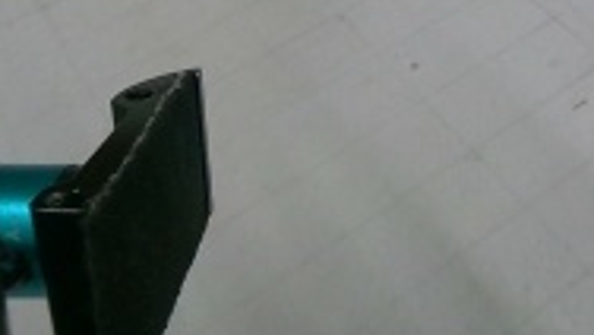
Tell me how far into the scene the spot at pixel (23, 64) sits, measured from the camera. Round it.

8 inches

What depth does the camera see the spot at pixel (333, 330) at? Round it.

6 inches

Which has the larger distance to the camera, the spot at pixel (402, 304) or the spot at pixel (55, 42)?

the spot at pixel (55, 42)

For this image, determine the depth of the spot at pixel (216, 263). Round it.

6 inches

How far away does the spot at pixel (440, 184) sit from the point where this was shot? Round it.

7 inches

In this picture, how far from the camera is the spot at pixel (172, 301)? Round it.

4 inches

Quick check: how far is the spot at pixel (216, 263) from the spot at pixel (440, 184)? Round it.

2 inches

